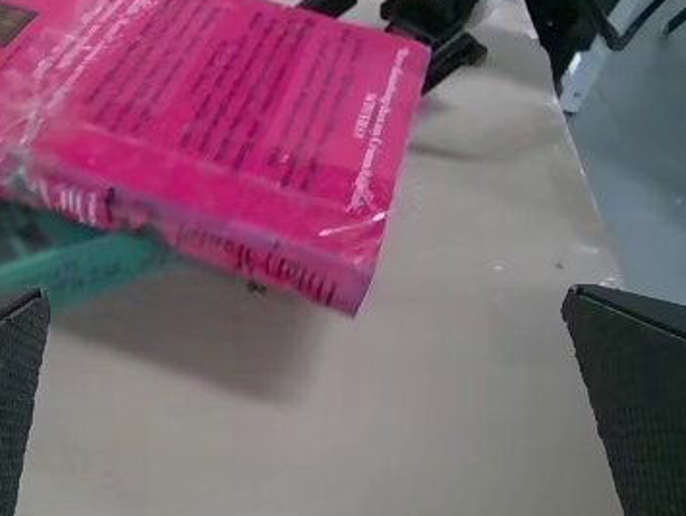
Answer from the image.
quick q: the spot at pixel (557,200) under 60 centimeters from the cam? Answer yes or no. yes
Distance from the spot at pixel (8,451) to the spot at pixel (203,58) (centimetres)? Round it. 27
Tell me the distance from the viewpoint to the spot at pixel (8,451). I need it in centimetres. Round it. 8
